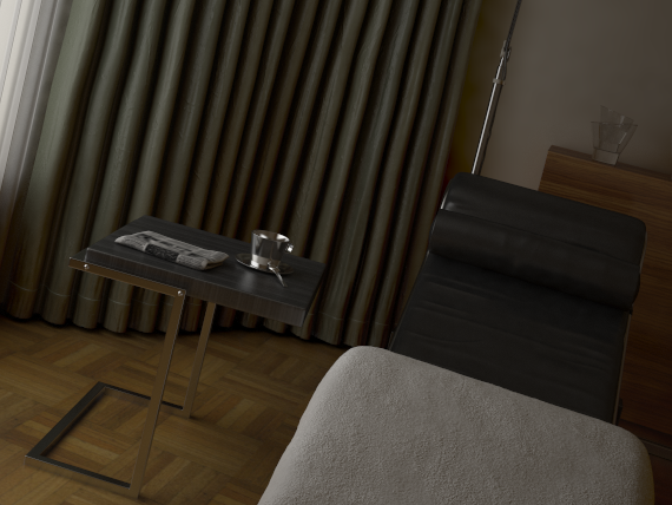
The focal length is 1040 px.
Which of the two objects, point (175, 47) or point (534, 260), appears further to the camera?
point (175, 47)

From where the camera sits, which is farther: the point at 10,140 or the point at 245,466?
the point at 10,140

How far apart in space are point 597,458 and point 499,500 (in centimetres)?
24

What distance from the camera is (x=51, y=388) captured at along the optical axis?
289 cm

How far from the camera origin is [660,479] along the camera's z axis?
138 inches

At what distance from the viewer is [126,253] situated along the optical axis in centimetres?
240

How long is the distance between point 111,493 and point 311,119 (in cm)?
171

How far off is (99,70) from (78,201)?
42cm

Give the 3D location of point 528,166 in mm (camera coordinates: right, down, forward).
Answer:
(741, -333, 4088)

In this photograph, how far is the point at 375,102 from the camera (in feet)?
12.4

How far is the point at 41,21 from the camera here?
9.92ft

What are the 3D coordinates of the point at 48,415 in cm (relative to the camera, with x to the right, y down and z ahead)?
(-74, 42, 272)

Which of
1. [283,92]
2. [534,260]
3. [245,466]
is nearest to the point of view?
[245,466]

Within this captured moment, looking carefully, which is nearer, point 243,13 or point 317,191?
point 243,13

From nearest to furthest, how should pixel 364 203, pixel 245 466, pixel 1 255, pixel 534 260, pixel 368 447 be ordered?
pixel 368 447 < pixel 245 466 < pixel 534 260 < pixel 1 255 < pixel 364 203

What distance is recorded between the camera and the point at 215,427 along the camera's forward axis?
294cm

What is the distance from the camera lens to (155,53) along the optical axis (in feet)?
10.5

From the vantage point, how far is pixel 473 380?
2.19 metres

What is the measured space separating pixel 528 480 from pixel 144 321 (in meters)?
1.84

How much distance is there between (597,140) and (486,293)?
1007 millimetres

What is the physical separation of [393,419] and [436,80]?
207 cm

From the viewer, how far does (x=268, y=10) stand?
11.1 ft

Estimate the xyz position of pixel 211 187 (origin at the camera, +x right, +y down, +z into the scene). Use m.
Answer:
(-0.42, -0.22, 3.52)
